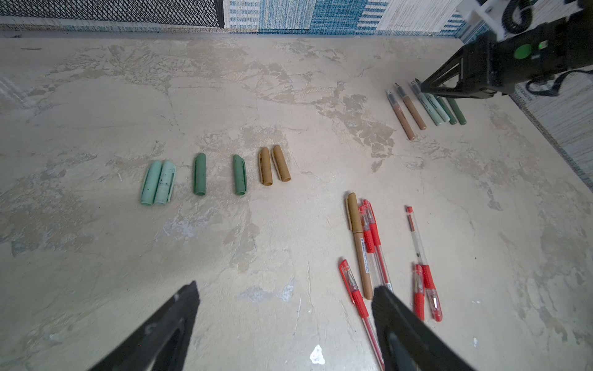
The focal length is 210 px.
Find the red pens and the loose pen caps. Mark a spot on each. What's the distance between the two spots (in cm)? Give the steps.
Red pens: at (369, 231), depth ≈ 30.8 cm
Loose pen caps: at (238, 175), depth ≈ 29.9 cm
Gap across the image ≈ 20.7 cm
Depth gap = 30.8 - 29.9 = 0.9 cm
Straight-line distance = √(gap across the image² + depth gap²) = √(20.7² + 0.9²) = 20.7 cm
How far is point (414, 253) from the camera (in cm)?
32.0
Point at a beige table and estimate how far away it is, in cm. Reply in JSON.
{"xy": [96, 96], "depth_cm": 31.9}
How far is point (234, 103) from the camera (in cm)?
36.8
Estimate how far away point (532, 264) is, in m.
0.357
